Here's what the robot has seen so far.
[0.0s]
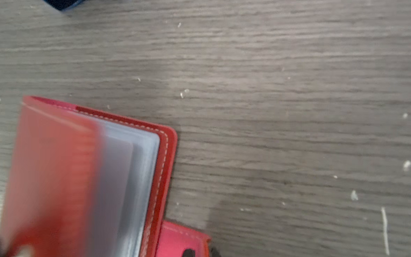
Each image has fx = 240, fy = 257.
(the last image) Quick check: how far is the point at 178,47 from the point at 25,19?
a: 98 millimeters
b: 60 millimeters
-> a: 98 millimeters
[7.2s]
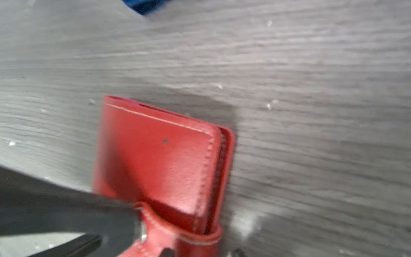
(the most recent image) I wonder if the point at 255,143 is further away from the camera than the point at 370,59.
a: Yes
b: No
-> a: Yes
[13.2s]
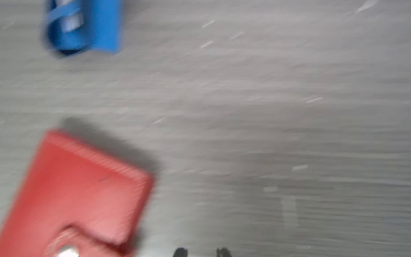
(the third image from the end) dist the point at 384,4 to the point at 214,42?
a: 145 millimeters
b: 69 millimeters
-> b: 69 millimeters
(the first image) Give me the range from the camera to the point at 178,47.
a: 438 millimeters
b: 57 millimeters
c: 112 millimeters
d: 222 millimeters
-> c: 112 millimeters
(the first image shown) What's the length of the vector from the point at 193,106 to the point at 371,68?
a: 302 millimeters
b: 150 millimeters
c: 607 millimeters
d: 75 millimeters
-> d: 75 millimeters
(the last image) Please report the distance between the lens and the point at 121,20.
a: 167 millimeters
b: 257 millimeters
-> a: 167 millimeters
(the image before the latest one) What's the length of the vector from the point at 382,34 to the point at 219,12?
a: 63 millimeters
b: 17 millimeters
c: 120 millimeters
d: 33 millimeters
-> a: 63 millimeters
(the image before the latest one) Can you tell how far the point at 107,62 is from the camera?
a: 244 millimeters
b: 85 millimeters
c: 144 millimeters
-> c: 144 millimeters
